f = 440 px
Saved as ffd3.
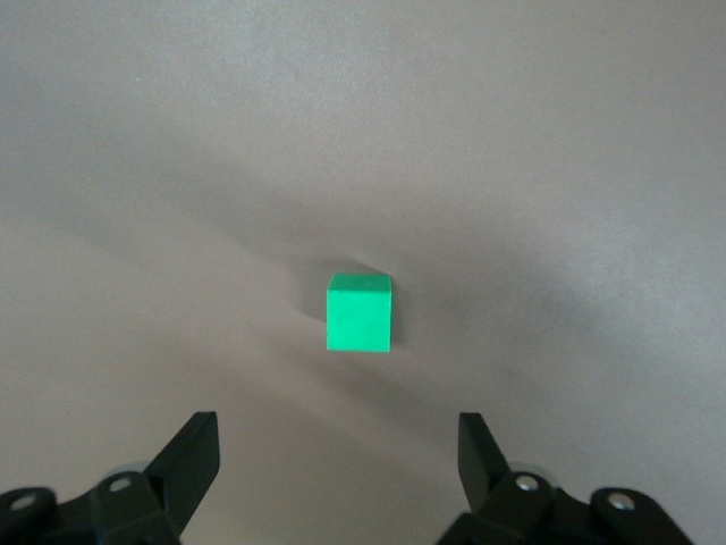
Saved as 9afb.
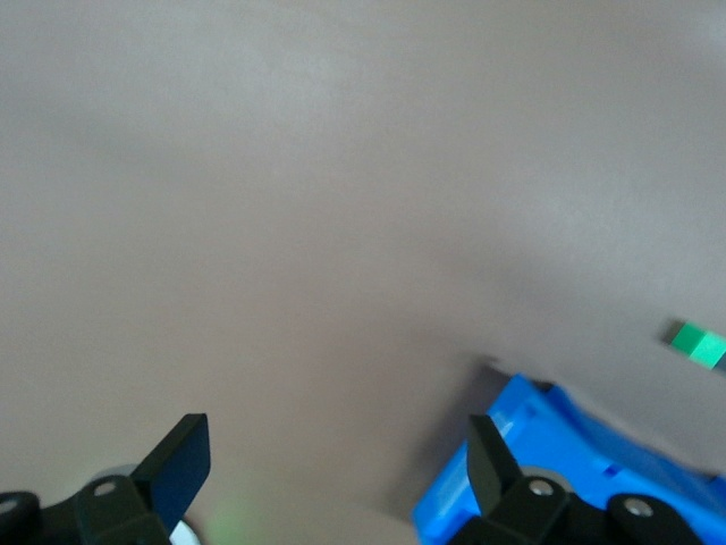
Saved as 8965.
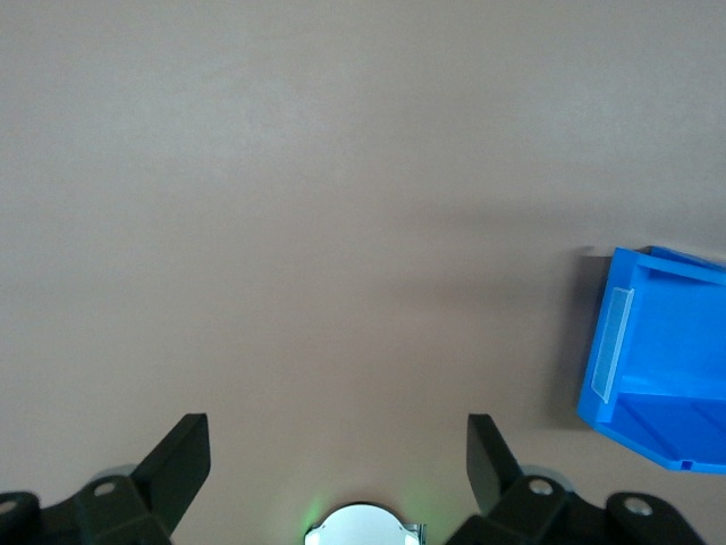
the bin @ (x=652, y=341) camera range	0.628 meters.
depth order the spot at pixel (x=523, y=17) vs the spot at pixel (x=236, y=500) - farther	The spot at pixel (x=236, y=500).
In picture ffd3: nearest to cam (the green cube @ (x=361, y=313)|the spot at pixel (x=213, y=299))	The green cube @ (x=361, y=313).
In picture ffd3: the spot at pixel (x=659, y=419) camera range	0.275 meters.
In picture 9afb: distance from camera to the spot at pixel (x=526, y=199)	0.505 meters.
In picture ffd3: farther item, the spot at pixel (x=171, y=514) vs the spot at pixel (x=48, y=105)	The spot at pixel (x=48, y=105).
